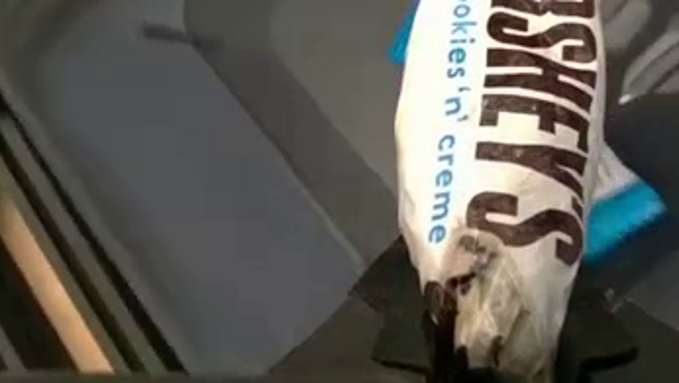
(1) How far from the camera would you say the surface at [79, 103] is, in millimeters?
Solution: Approximately 245 millimeters
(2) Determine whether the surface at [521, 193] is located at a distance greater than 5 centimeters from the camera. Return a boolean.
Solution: True
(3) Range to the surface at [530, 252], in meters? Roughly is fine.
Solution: Approximately 0.07 meters
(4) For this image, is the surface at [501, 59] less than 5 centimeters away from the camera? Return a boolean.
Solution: False
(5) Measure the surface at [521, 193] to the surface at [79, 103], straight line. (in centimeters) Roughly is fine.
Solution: Approximately 21 centimeters
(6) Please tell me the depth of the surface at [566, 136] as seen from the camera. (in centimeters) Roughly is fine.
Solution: Approximately 8 centimeters
